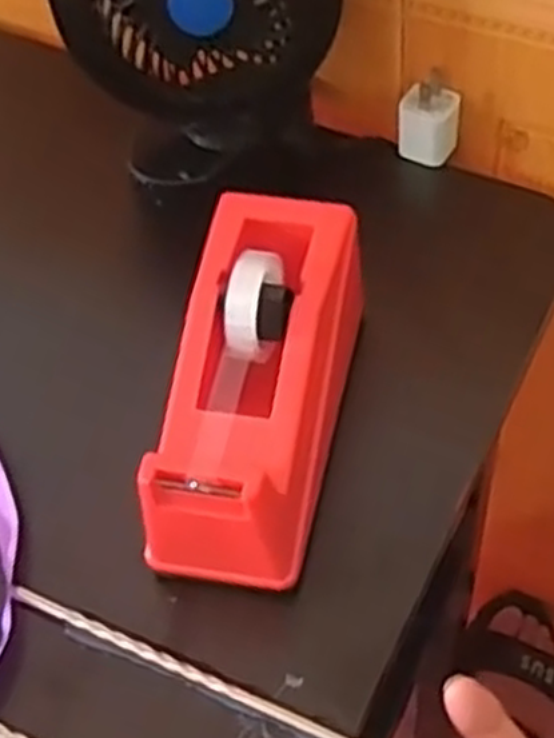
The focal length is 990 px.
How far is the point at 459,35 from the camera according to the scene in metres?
0.498

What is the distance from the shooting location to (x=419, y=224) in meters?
0.548

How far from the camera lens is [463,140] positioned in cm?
53.4

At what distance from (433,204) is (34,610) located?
0.983ft

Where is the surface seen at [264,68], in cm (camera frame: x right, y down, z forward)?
(-0.4, -14.2, 49.3)

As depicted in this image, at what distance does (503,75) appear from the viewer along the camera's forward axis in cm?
50.2

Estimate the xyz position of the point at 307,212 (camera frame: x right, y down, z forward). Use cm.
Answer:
(1.4, -6.3, 41.8)

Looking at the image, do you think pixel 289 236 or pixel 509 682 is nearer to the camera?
pixel 289 236

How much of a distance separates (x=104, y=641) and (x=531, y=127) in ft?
1.089

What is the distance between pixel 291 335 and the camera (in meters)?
0.383

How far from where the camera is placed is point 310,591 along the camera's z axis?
39.2 cm

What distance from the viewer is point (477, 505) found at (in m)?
0.615

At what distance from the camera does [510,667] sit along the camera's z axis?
0.901 meters

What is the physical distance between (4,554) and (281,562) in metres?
0.115

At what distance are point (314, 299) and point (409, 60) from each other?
0.189 m

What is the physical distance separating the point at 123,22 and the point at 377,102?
0.144m

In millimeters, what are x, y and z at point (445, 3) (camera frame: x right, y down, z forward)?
(82, -174, 488)

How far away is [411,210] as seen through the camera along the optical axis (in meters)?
0.547

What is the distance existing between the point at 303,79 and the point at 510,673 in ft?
2.041
